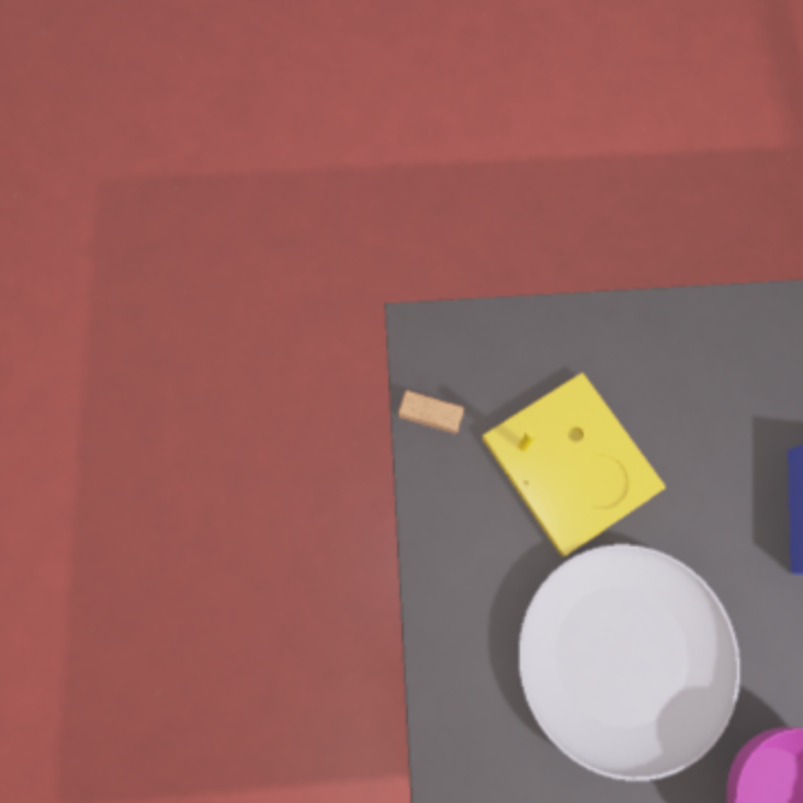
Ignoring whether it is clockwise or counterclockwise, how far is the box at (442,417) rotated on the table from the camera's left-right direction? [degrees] 18
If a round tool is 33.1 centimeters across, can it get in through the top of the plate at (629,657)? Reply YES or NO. NO.
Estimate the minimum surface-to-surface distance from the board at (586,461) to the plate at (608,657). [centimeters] 0.8
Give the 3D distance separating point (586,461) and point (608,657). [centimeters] 17.9
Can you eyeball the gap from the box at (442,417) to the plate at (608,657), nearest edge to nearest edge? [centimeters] 15.8
